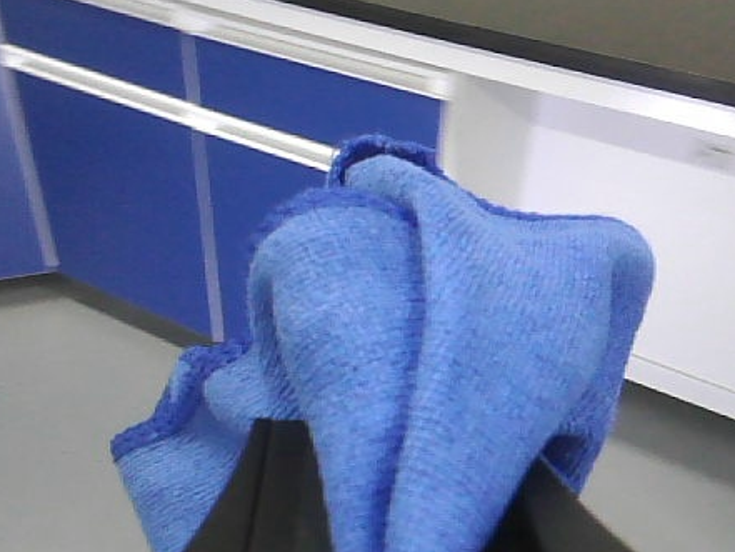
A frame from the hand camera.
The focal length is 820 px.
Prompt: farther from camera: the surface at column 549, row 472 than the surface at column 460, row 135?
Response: No

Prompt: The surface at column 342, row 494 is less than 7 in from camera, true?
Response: Yes

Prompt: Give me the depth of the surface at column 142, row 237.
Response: 55.7 in

